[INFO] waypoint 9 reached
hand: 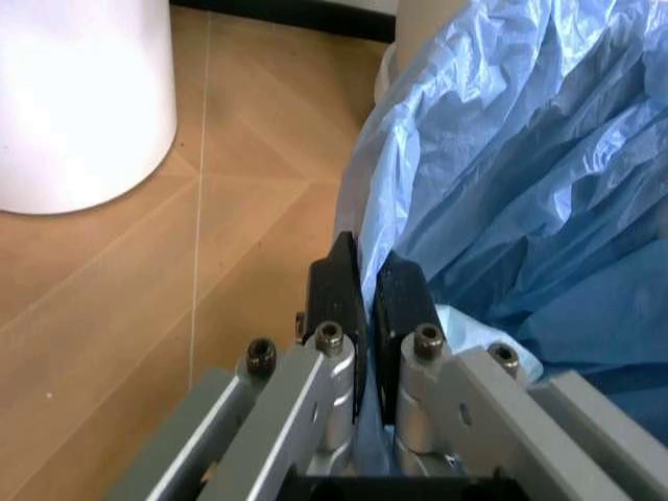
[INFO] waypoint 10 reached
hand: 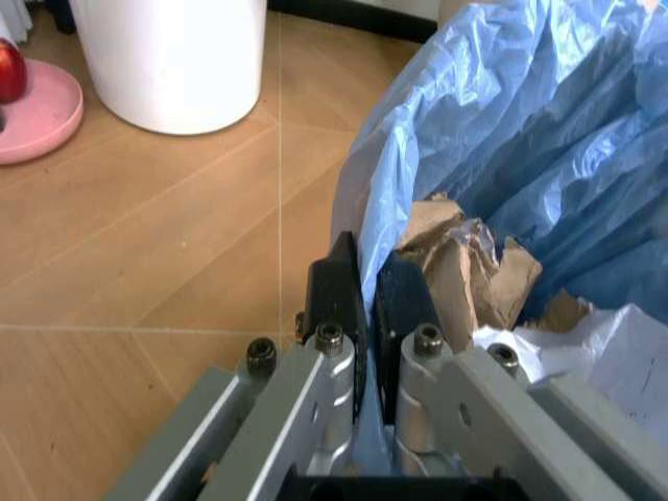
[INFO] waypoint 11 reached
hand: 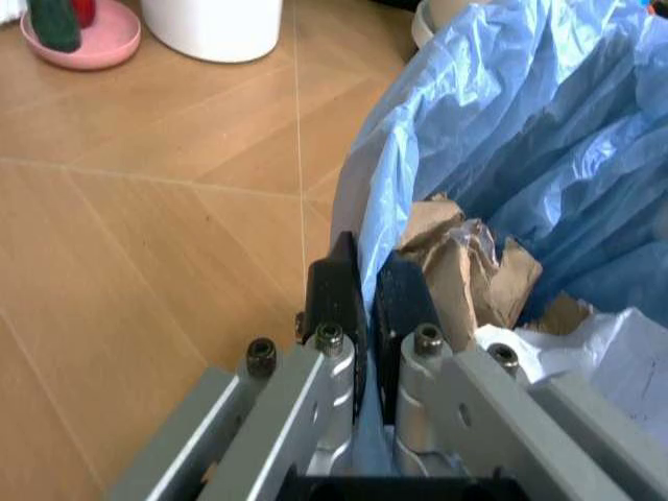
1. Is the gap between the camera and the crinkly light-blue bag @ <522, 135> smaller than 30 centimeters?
Yes
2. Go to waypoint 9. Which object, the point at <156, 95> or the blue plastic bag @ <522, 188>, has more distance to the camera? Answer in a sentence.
Measured from the camera, the farther of the point at <156, 95> and the blue plastic bag @ <522, 188> is the point at <156, 95>.
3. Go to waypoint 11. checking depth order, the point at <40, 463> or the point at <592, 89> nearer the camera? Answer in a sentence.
Measured from the camera, the closer of the point at <40, 463> and the point at <592, 89> is the point at <592, 89>.
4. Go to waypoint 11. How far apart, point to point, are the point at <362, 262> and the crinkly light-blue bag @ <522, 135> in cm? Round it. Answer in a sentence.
The point at <362, 262> and the crinkly light-blue bag @ <522, 135> are 12 centimeters apart.
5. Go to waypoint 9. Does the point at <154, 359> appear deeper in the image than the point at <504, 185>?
Yes
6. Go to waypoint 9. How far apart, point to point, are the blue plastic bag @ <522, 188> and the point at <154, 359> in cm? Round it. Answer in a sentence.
The real-world distance between the blue plastic bag @ <522, 188> and the point at <154, 359> is approximately 43 centimeters.
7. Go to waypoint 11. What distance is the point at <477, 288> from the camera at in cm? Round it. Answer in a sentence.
Relative to the camera, the point at <477, 288> sits at a depth of 18 centimeters.
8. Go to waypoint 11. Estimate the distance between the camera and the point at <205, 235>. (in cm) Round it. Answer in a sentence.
Looking through the camera, the point at <205, 235> is about 54 centimeters away.
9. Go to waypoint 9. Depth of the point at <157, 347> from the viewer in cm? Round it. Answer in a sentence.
The point at <157, 347> appears at a camera distance of 44 centimeters.
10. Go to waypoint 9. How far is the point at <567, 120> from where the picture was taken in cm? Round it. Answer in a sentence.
Relative to the camera, the point at <567, 120> sits at a depth of 17 centimeters.
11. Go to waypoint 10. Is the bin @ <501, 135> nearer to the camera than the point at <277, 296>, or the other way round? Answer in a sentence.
Out of the point at <277, 296> and the bin @ <501, 135>, closest to the camera is the bin @ <501, 135>.
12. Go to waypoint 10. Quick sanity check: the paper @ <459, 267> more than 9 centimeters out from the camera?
Yes
